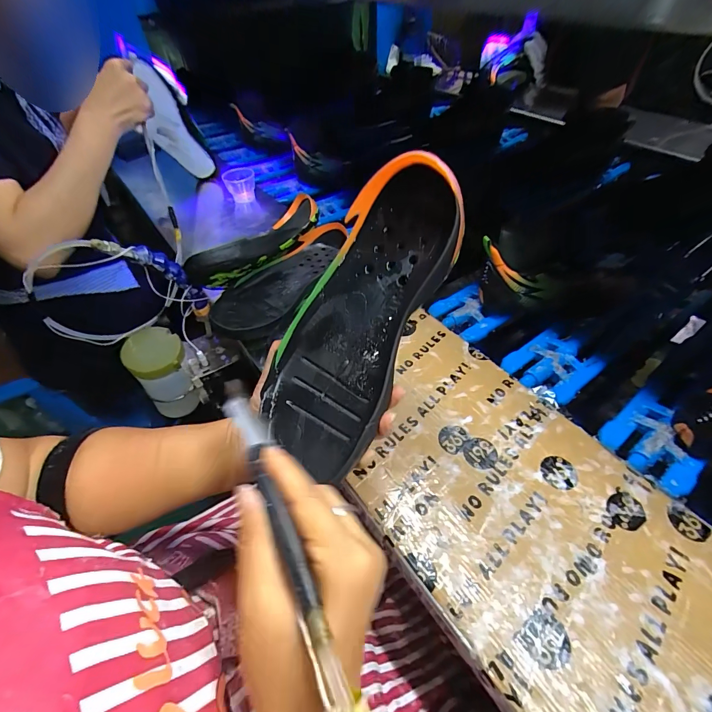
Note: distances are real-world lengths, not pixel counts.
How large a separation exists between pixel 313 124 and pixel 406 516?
0.97 meters

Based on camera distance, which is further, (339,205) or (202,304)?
(339,205)

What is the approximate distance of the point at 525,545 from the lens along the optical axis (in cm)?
31.6

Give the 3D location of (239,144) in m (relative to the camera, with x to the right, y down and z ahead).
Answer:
(-0.340, -0.615, 1.040)

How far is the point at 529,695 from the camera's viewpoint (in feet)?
0.83

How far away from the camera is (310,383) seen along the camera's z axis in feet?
0.96

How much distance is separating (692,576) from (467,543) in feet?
0.60

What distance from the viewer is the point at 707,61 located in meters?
0.97

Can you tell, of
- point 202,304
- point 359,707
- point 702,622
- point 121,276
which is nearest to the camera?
point 359,707

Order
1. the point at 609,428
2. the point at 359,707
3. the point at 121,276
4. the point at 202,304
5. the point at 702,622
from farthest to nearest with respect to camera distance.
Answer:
1. the point at 121,276
2. the point at 202,304
3. the point at 609,428
4. the point at 702,622
5. the point at 359,707

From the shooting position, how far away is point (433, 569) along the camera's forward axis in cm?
30.7

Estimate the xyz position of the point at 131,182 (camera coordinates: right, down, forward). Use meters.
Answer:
(-0.600, -0.463, 0.955)

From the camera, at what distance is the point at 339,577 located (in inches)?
6.11

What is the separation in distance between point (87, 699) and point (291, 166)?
101.0 centimetres

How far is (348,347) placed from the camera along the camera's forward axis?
0.29 m

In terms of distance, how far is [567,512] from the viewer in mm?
333

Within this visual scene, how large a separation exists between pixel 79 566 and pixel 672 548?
0.43 metres

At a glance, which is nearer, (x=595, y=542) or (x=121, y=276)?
(x=595, y=542)

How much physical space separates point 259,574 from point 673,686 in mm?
315

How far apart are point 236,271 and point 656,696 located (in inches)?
22.37

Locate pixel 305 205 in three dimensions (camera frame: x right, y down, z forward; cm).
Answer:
(-8.0, -24.0, 57.1)

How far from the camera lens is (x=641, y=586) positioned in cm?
29.4

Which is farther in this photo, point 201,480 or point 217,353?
point 217,353
